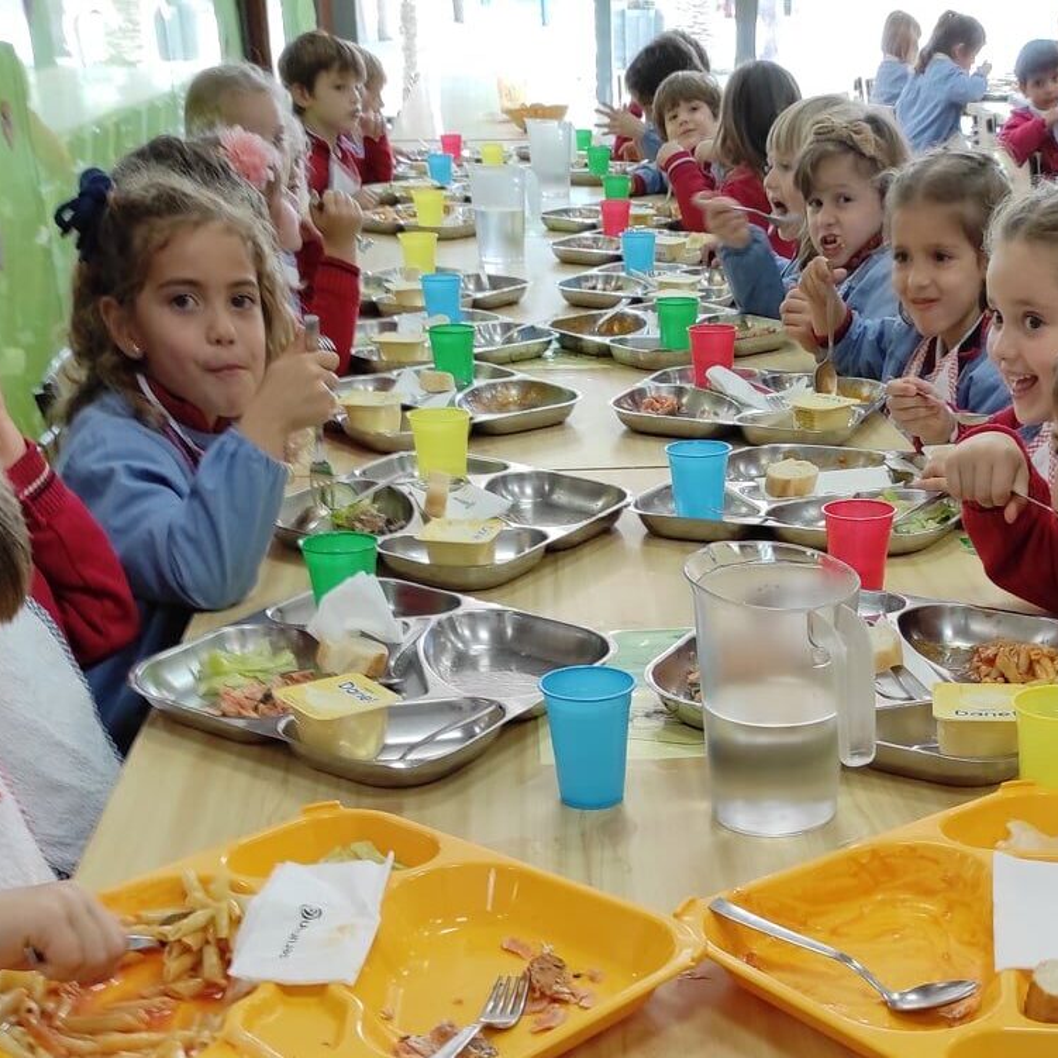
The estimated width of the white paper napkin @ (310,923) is 7 centimeters.
